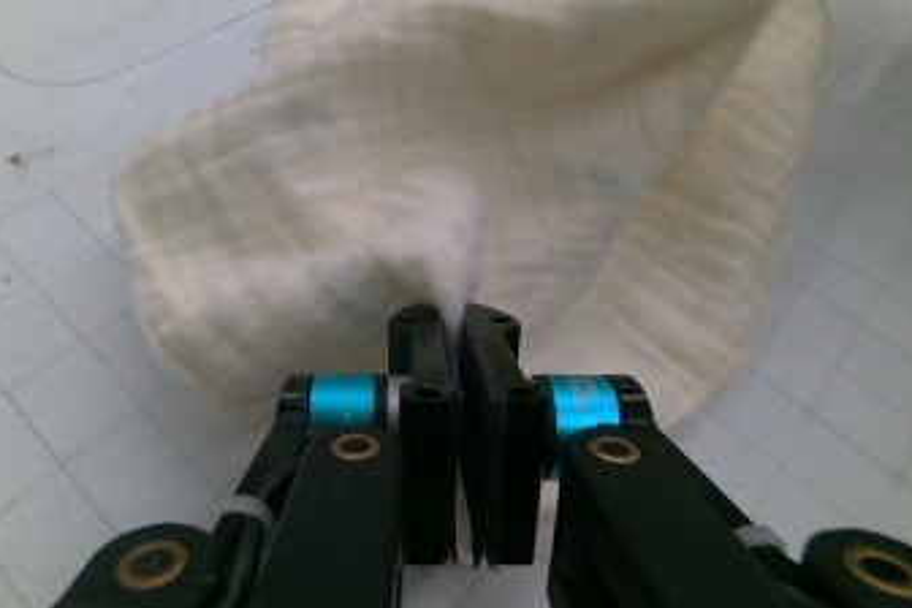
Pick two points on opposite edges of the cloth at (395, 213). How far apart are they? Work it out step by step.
Actual size ≈ 16.8 cm
Edges: (118, 213), (780, 213)
Size in pixels = 780 − 118 = 662 px
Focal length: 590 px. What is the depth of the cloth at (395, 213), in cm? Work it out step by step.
Depth = focal length × actual size / size in pixels = 590 × 16.8 / 662 = 15.0 cm
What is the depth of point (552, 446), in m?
0.080
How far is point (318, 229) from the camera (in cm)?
12.7
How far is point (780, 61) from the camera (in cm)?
15.3
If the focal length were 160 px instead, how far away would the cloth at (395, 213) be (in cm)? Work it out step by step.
Depth = focal length × actual size / size in pixels = 160 × 16.8 / 662 = 4.1 cm
